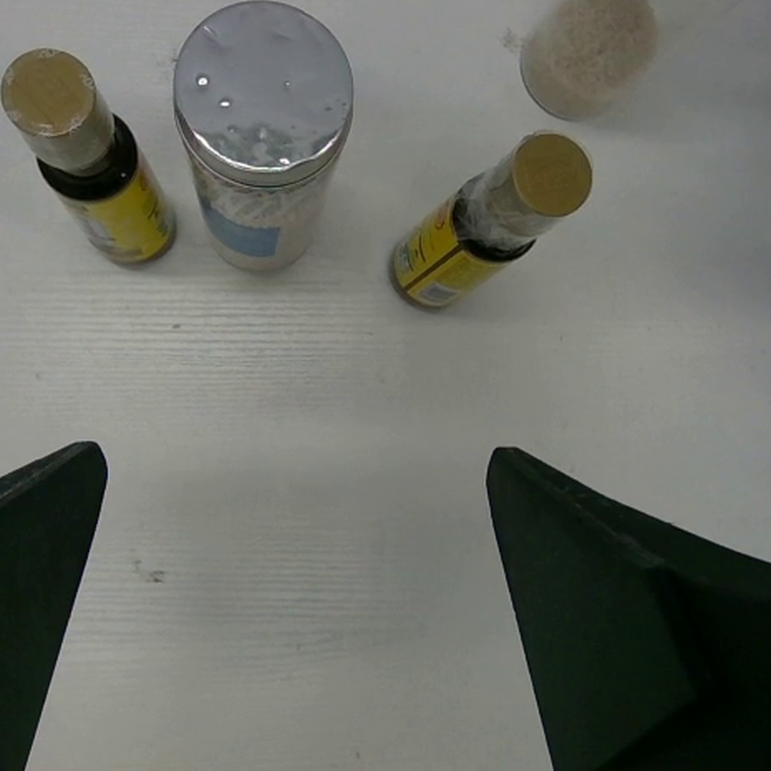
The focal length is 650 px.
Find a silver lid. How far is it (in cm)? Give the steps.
Location: (262, 90)
Edges: (174, 93), (352, 93)
Size in the image = 352 - 174 = 178 px
Physical size: about 5.5 cm
Depth = focal length * physical size / size in the image = 650 * 5.5 / 178 = 20.1 cm
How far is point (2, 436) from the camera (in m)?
0.327
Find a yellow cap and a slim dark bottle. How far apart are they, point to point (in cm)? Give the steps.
Yellow cap: pixel (52, 100), depth: about 19.0 cm
Slim dark bottle: pixel (92, 164), depth: about 21.6 cm
Offset across the image: about 1.1 cm
Depth offset = 21.6 - 19.0 = 2.6 cm
Distance = sqrt(offset across the image^2 + depth offset^2) = sqrt(1.1^2 + 2.6^2) = 2.8 cm
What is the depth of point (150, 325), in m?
0.337
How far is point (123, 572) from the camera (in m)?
0.330
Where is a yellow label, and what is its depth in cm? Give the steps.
Location: (435, 269)
Edges: (416, 230), (470, 291)
Size in the image = sqrt((470 - 416)^2 + (291 - 230)^2) = 81 px
Physical size: about 3.7 cm
Depth = focal length * physical size / size in the image = 650 * 3.7 / 81 = 29.7 cm
